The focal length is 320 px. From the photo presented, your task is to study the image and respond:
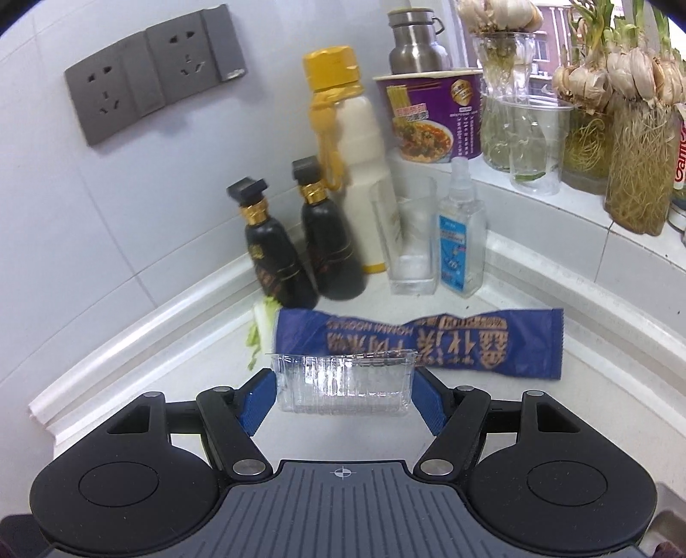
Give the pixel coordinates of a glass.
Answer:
(410, 241)

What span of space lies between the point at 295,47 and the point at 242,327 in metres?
0.33

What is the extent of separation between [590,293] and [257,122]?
1.164 ft

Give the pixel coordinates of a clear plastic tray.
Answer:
(343, 384)

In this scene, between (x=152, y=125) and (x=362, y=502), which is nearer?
(x=362, y=502)

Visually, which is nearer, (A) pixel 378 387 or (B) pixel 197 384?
(A) pixel 378 387

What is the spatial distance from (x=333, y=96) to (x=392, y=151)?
0.14 metres

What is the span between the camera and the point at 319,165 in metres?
0.28

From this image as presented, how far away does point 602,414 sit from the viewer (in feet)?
0.60

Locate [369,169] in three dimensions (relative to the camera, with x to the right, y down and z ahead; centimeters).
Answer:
(2.7, -12.5, 29.7)

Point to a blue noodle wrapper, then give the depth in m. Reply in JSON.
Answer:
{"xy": [429, 344], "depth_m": 0.252}

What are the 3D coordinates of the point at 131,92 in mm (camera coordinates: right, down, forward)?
(-192, -186, 202)

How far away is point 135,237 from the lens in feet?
0.91

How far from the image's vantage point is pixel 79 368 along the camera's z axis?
280mm

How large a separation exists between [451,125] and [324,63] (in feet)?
0.47

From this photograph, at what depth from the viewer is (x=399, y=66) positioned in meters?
0.29

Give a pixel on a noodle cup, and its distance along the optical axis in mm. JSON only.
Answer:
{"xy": [433, 116], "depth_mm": 281}

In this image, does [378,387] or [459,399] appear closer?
[459,399]

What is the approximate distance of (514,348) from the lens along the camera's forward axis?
22.9 cm

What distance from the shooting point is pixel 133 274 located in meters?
0.29

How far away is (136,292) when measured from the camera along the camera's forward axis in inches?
11.84

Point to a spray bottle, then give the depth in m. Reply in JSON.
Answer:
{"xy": [461, 236], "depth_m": 0.272}
